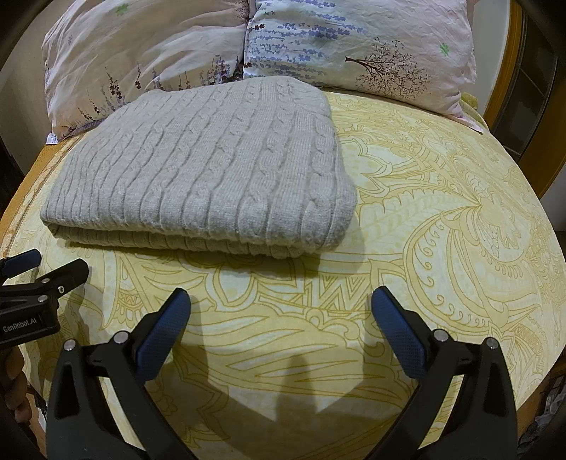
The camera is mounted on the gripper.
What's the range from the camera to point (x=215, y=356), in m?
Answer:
0.093 metres
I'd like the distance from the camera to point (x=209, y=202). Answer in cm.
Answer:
9.6 centimetres
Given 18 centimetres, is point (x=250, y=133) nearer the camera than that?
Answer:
Yep
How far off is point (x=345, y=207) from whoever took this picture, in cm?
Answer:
9.2 centimetres
